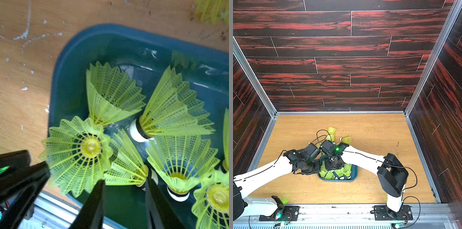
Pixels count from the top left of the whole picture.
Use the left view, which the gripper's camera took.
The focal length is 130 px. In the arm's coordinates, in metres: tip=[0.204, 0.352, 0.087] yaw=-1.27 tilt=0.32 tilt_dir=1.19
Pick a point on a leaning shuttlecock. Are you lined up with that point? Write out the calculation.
Leaning shuttlecock: pixel (125, 158)
Going straight down, the gripper lands at: (133, 148)
Gap right in the picture ≈ -0.008 m
Gap up in the picture ≈ -0.009 m
Picture right, in the arm's axes = (cos(yaw), sin(yaw)) = (cos(-1.27), sin(-1.27)) = (0.296, -0.955)
Picture up, in the arm's axes = (-sin(yaw), cos(yaw)) = (0.955, 0.296)
Move = gap right × picture right + gap up × picture up = -0.008 × (0.296, -0.955) + (-0.009) × (0.955, 0.296) = (-0.011, 0.005) m
Target = tip + move = (0.204, 0.352) + (-0.011, 0.005) = (0.193, 0.357) m
Length of the move = √((-0.011)² + 0.005²) = 0.012 m
Lined up (within 0.02 m)? 0.012 < 0.02, so yes
